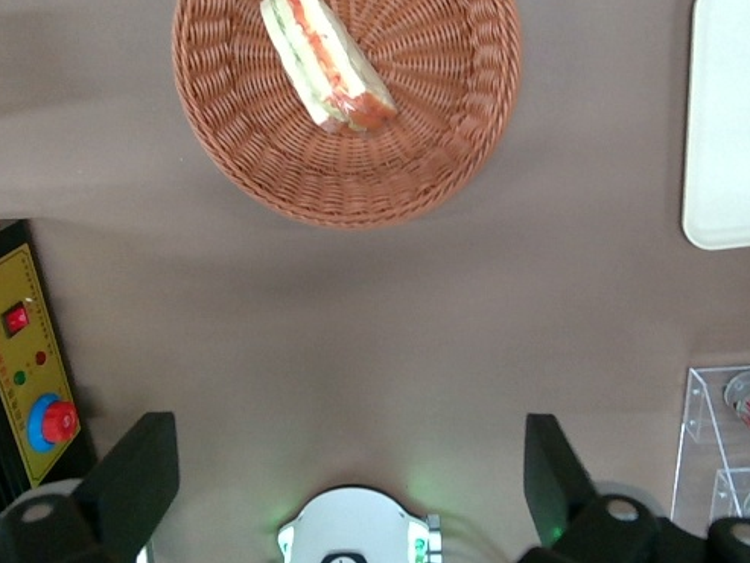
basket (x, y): (423, 49)
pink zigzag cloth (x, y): no pink zigzag cloth visible
